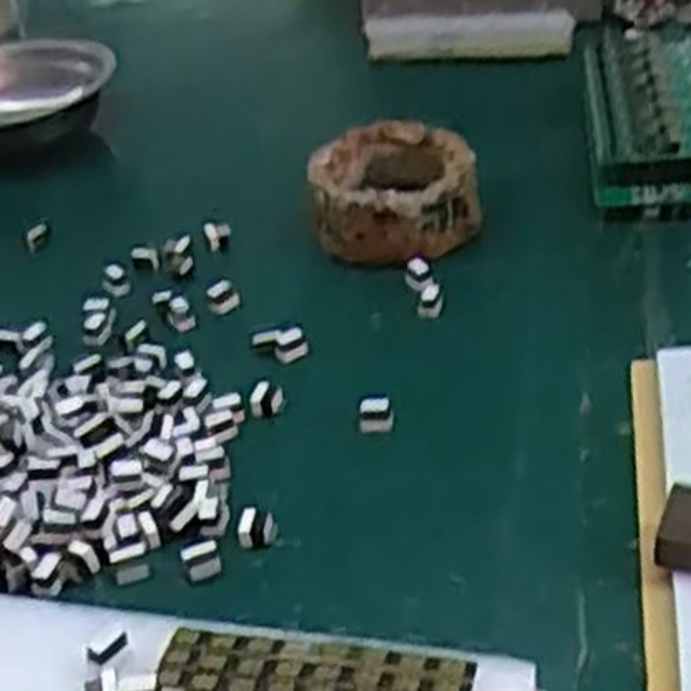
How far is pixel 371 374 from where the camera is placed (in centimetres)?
53.9

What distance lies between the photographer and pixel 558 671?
385 mm

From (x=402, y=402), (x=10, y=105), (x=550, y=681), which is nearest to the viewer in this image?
(x=550, y=681)

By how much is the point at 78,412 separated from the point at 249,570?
111 mm

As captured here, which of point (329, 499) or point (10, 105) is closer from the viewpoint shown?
point (329, 499)

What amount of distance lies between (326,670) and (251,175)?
1.621 feet

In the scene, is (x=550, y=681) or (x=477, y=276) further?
(x=477, y=276)

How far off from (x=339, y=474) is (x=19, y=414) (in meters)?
0.136

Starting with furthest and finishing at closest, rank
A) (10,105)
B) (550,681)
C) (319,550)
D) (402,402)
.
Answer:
(10,105)
(402,402)
(319,550)
(550,681)

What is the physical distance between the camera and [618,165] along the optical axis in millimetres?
624

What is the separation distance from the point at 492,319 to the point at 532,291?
0.098ft

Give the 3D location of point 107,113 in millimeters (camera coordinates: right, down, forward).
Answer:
(-155, -151, 819)

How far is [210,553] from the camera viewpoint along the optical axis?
0.456 metres

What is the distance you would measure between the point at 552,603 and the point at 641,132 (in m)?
0.298

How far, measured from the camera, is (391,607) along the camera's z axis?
0.422m

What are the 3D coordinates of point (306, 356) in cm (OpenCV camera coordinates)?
(-1.8, 0.5, 56.0)

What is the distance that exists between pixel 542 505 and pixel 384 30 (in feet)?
1.633

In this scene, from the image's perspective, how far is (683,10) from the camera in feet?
2.788

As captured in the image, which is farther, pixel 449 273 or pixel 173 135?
pixel 173 135

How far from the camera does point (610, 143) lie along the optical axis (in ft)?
2.062

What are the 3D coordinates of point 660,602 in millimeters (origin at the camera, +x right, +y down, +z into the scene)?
(109, 89, 410)

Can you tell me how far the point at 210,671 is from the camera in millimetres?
372

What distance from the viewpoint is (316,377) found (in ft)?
1.802
